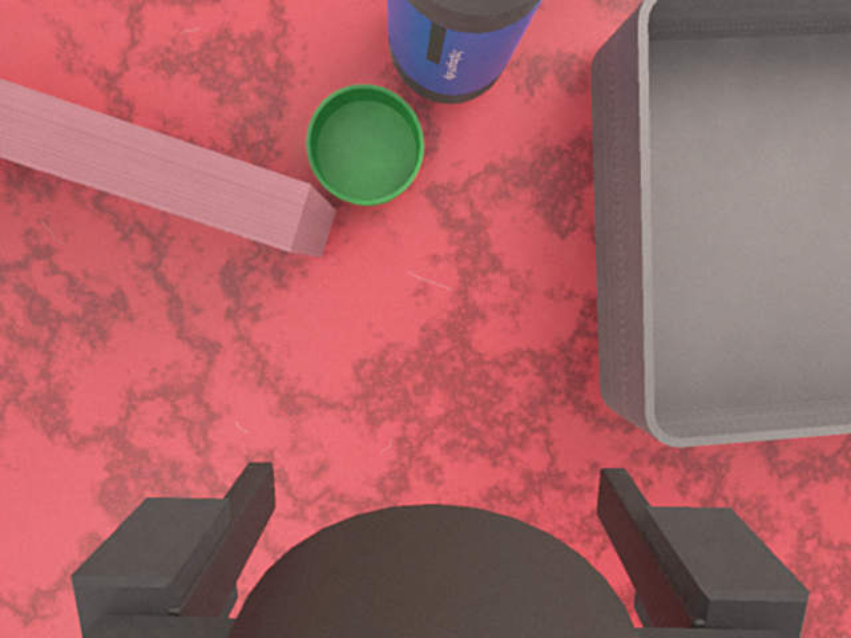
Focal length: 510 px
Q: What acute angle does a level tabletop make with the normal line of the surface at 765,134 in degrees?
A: 90
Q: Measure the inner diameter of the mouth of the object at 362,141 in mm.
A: 55
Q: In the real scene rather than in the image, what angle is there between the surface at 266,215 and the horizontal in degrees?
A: 0
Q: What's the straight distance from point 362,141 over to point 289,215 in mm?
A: 96
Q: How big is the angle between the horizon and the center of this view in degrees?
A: 84
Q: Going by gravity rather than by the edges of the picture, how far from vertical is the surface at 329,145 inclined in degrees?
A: 90
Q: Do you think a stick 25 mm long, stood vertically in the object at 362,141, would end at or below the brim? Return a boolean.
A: False
